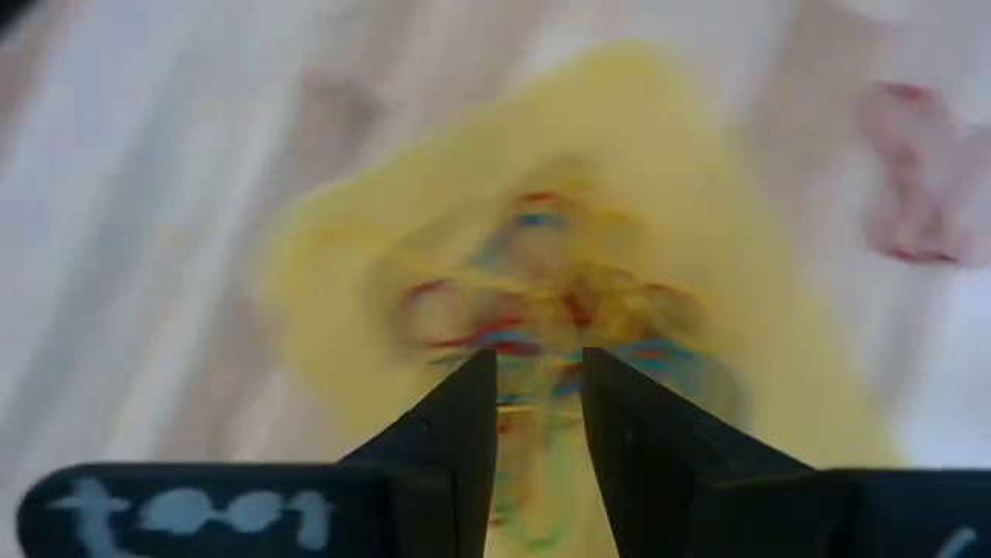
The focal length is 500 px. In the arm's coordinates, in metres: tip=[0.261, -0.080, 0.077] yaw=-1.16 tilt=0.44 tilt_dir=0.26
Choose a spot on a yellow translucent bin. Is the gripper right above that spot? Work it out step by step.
Yellow translucent bin: at (610, 113)
Where the gripper would land: (509, 353)
Offset right in the image ≈ 0.041 m
Offset up in the image ≈ 0.097 m
Image right, in the arm's axes = (cos(yaw), sin(yaw)) = (cos(-1.16), sin(-1.16)) = (0.399, -0.917)
Image up, in the arm's axes = (-sin(yaw), cos(yaw)) = (0.917, 0.399)
Move = offset right × image right + offset up × image up = 0.041 × (0.399, -0.917) + 0.097 × (0.917, 0.399) = (0.105, 0.001) m
Target = tip + move = (0.261, -0.080) + (0.105, 0.001) = (0.366, -0.079) m
Distance to move = √(0.105² + 0.001²) = 0.105 m
Lined up (within 0.02 m)? 0.105 ≥ 0.02, so no
